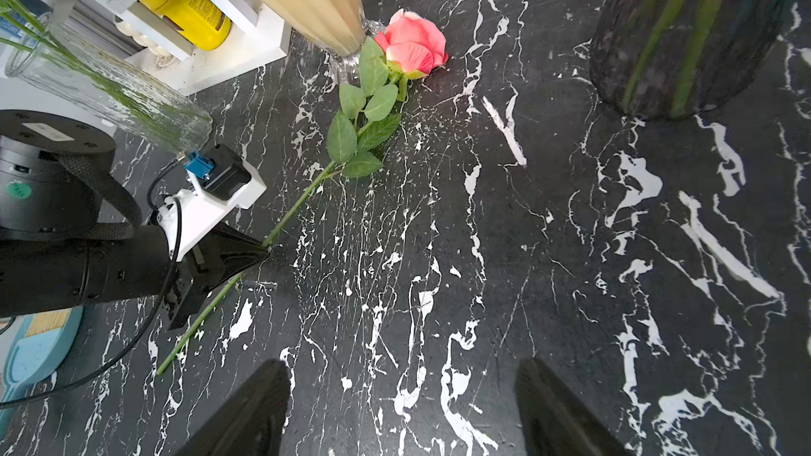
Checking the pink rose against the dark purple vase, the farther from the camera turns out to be the pink rose.
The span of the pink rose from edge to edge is 0.060 m.
